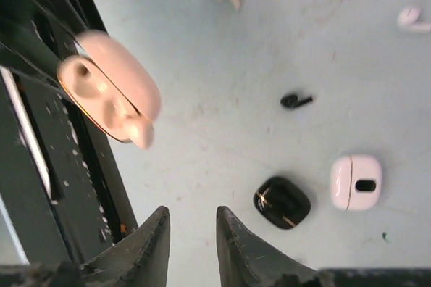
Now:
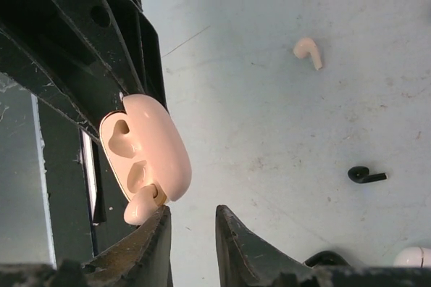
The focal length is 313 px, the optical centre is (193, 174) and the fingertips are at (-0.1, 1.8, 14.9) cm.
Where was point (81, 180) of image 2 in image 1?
[28, 162]
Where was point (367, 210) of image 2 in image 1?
[302, 132]
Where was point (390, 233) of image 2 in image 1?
[324, 148]
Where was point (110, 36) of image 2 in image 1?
out of view
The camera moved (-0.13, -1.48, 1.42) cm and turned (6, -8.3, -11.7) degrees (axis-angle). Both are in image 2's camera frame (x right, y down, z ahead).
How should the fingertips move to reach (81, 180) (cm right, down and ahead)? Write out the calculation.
In image 1: (28, 162)
Lens distortion: small
Corrected for the turn = (28, 162) rotated by (-6, 8.3, 11.7) degrees = (85, 168)
Parallax in y = 168 − 180 = -12 px
Pixels from centre = 168 − 174 = -6 px
Depth = (focal length × move down − pixels from centre × move ahead) ÷ parallax = (313 × (-1.48) − (-6) × 1.42) ÷ (-12) = (-463.24 − (-8.52)) ÷ (-12) = -454.72 ÷ (-12) = 37.9 cm
Right of the camera = (x − centre x) × depth ÷ focal length = (81 − 193) × 37.9 ÷ 313 = -13.6 cm
Down from the camera = (y − centre y) × depth ÷ focal length = (180 − 174) × 37.9 ÷ 313 = 0.7 cm
Offset = (right, down, depth) − fingertips = (-13.6, 0.7, 37.9) − (-0.1, 1.8, 14.9) = (-13.5, -1.1, 23.0) cm
If I closed now, would that point be between the fingertips? no
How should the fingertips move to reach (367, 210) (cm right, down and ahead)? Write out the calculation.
In image 1: (302, 132)
Lens distortion: small
Corrected for the turn = (302, 132) rotated by (-6, 8.3, 11.7) degrees = (358, 192)
Parallax in y = 192 − 210 = -18 px
Pixels from centre = 192 − 174 = 18 px
Depth = (focal length × move down − pixels from centre × move ahead) ÷ parallax = (313 × (-1.48) − 18 × 1.42) ÷ (-18) = (-463.24 − 25.56) ÷ (-18) = -488.8 ÷ (-18) = 27.2 cm
Right of the camera ≈ 15.3 cm
Down from the camera ≈ 3.2 cm
Offset = (right, down, depth) − fingertips = (15.3, 3.2, 27.2) − (-0.1, 1.8, 14.9) = (15.4, 1.4, 12.3) cm
If I closed now, would that point be between the fingertips? no
